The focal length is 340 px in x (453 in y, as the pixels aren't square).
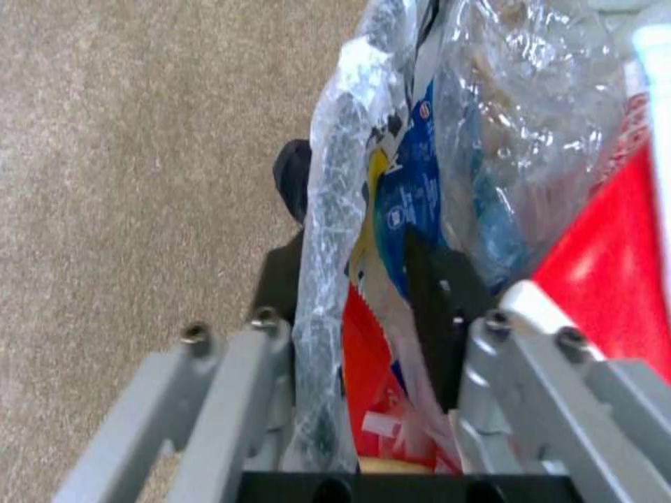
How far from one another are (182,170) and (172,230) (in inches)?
1.95

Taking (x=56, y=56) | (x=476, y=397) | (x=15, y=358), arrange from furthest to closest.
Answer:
(x=56, y=56) > (x=15, y=358) > (x=476, y=397)

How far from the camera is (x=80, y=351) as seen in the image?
0.32 meters

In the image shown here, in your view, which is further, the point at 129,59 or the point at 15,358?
the point at 129,59

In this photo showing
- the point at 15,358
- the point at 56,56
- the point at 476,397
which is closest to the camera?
the point at 476,397

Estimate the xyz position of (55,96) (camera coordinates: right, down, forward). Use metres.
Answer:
(-0.297, -0.125, 0.360)

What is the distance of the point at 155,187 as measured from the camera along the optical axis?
13.81 inches

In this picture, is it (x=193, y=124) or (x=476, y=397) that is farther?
(x=193, y=124)

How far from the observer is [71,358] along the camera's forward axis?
0.32 m

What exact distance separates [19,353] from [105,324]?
7.7cm

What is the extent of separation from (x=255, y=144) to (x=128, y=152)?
5.17 inches

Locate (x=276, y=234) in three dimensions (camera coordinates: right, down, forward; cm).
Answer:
(-5.9, -1.5, 35.2)

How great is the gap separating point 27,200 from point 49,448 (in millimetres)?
182

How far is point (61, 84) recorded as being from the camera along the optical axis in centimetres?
36.3

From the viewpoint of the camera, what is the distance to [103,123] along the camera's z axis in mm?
359

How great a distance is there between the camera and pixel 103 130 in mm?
357

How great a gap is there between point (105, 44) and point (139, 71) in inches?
1.82

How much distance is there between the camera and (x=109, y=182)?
0.35 metres

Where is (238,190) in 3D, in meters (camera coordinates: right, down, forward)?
(-0.100, -0.050, 0.357)

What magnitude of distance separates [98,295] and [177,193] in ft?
0.34

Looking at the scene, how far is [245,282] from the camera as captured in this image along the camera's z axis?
341 mm

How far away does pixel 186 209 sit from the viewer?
0.35 meters
